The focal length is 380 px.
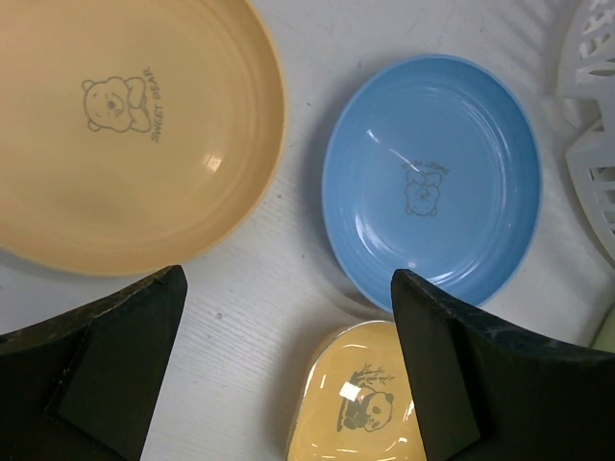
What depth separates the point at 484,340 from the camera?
76 millimetres

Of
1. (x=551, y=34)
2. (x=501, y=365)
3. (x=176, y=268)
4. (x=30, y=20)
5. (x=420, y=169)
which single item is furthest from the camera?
(x=551, y=34)

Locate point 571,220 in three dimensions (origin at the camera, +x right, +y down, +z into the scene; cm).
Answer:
(26.5, -1.3, 36.5)

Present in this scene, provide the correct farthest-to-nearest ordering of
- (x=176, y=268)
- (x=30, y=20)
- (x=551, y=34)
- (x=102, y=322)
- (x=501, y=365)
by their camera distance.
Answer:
1. (x=551, y=34)
2. (x=30, y=20)
3. (x=176, y=268)
4. (x=102, y=322)
5. (x=501, y=365)

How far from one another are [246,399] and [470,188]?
0.245 metres

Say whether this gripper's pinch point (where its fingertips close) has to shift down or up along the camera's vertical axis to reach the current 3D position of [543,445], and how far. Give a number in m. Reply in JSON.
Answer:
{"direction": "down", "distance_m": 0.017}

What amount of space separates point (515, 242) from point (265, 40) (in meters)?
0.256

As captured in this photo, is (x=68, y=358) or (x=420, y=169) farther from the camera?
(x=420, y=169)

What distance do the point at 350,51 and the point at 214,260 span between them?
182mm

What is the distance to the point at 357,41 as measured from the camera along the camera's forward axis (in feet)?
0.915

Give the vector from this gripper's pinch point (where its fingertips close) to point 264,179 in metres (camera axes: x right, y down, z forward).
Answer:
(-0.017, -0.052, 0.093)

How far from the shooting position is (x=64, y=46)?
0.715 ft

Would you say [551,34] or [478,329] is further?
[551,34]

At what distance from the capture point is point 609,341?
1.199 ft

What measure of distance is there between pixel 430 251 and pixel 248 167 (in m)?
0.164

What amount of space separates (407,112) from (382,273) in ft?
0.409

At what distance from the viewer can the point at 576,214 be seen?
36.6cm

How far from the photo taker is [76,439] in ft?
0.267

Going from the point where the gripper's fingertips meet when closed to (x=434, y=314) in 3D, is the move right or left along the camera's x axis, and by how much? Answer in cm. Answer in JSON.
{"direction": "right", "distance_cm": 4.1}

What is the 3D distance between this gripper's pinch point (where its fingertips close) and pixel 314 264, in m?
0.133

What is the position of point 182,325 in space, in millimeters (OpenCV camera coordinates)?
(-80, 61, 254)

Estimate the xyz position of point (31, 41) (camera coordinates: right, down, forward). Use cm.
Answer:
(-15.4, -11.0, 21.3)

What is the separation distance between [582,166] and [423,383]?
1.060 feet

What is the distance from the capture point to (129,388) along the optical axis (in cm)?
10.3

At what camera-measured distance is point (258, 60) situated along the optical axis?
24.0 cm

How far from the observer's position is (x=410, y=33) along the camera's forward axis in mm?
293

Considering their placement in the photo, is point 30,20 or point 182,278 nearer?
point 182,278
